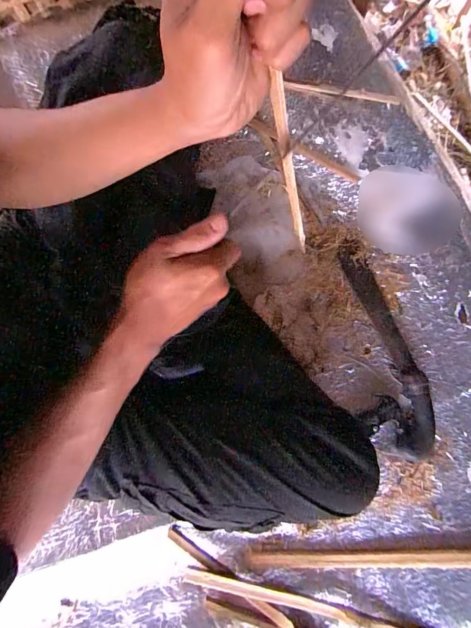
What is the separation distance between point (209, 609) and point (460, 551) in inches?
15.42

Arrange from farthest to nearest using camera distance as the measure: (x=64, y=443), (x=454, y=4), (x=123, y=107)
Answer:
(x=454, y=4)
(x=64, y=443)
(x=123, y=107)

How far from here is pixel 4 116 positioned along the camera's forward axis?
0.979 feet

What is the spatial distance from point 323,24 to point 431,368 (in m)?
0.668

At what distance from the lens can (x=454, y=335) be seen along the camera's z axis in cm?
59.8

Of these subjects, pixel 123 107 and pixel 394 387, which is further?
pixel 394 387

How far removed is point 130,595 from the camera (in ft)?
1.937

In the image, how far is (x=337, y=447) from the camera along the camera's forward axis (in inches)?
18.12

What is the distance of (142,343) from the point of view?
33.8cm

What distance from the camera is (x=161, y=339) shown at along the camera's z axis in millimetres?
347

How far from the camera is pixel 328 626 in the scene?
557mm

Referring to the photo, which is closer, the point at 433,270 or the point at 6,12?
the point at 433,270

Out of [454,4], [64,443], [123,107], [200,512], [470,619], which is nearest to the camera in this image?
[123,107]

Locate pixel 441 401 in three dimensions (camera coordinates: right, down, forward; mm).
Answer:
(346, 140, 596)

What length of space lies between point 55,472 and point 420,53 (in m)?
1.771

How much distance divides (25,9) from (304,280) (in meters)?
0.762

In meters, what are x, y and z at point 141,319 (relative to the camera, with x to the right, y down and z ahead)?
(-0.084, 0.002, 0.329)

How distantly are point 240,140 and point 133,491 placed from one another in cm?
58.4

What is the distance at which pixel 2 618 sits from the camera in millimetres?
589

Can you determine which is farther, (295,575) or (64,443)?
(295,575)

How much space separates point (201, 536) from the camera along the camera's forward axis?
0.584 m

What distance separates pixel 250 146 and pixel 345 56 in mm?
263

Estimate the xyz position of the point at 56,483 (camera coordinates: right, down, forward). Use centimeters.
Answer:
(-15.9, 14.8, 34.3)
